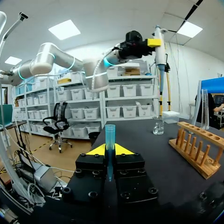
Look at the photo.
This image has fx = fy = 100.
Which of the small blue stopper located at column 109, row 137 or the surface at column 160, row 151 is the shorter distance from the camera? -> The small blue stopper located at column 109, row 137.
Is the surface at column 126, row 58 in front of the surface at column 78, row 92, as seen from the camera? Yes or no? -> Yes.
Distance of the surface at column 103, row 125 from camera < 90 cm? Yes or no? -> No.
